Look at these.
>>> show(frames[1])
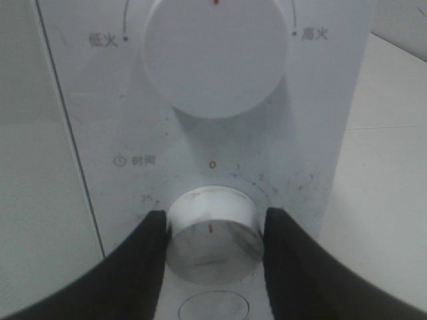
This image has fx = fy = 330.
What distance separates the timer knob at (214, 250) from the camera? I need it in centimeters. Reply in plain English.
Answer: It's about 11.9 cm away.
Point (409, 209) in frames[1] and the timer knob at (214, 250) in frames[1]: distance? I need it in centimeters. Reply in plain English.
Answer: Roughly 25.7 cm in a straight line.
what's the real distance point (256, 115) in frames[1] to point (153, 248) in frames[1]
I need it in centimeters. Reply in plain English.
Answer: It comes to 5.3 cm.
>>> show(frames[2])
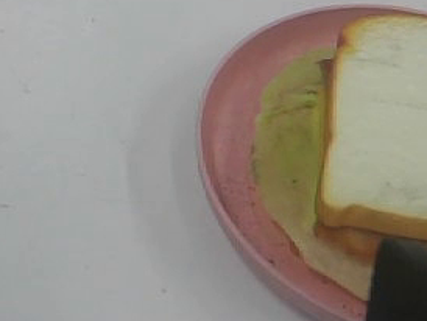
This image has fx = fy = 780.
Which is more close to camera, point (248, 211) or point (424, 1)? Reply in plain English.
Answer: Point (248, 211) sits closer.
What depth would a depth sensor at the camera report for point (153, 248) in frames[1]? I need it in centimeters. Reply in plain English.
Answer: Looks like 9.5 cm.
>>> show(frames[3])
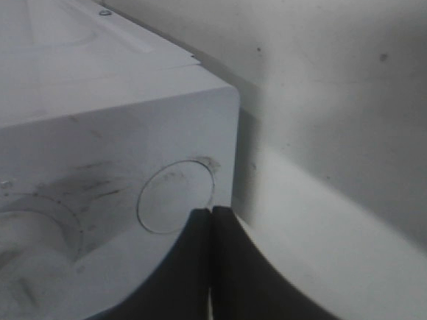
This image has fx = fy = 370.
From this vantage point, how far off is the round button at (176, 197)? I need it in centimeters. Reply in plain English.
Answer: 15.3 cm, roughly.
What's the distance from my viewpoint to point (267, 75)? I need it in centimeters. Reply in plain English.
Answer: It's about 15.7 cm away.
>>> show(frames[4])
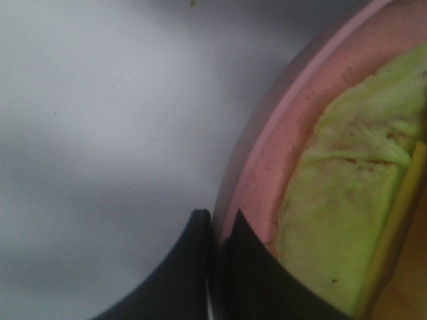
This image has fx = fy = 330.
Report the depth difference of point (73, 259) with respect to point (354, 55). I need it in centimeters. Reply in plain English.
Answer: Roughly 11.2 cm farther from the camera.
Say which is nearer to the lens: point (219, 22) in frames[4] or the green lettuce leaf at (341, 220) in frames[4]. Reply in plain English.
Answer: Pretty sure it's the green lettuce leaf at (341, 220) in frames[4].
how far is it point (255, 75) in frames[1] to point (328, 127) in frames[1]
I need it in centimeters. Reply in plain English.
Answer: 4.4 cm or so.
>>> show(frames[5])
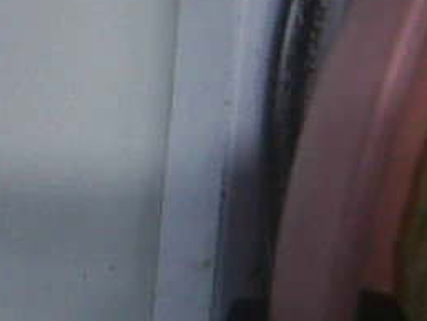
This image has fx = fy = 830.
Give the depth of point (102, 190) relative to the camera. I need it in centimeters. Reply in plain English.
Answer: Roughly 17.4 cm.
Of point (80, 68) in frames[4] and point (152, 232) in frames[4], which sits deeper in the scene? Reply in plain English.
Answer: Point (152, 232) in frames[4] is more distant.
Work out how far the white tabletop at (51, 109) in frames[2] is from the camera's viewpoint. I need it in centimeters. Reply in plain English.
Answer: The camera is 45.0 cm from the white tabletop at (51, 109) in frames[2].
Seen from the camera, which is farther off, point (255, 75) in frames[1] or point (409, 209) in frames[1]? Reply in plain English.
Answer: Point (409, 209) in frames[1] is farther.
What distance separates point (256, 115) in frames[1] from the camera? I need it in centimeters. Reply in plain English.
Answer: Somewhere near 11.1 cm.
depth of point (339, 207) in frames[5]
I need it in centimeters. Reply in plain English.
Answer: About 9.5 cm.
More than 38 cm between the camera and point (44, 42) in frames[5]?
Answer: no
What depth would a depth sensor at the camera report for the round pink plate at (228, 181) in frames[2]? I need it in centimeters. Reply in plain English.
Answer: I'd say 42.3 cm.
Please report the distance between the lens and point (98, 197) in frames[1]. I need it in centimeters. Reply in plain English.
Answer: It's 12.6 cm away.
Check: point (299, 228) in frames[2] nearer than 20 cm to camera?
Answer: no
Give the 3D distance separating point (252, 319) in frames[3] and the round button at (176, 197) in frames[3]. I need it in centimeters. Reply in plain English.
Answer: Looks like 9.3 cm.
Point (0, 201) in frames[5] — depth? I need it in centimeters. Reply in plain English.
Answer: I'd estimate 16.7 cm.
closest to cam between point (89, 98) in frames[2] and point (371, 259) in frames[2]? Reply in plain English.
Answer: Point (371, 259) in frames[2] is closer.
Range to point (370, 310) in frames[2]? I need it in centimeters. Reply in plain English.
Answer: About 12.6 cm from the camera.
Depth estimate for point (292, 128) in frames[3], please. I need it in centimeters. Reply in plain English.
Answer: Point (292, 128) in frames[3] sits about 15.1 cm away.
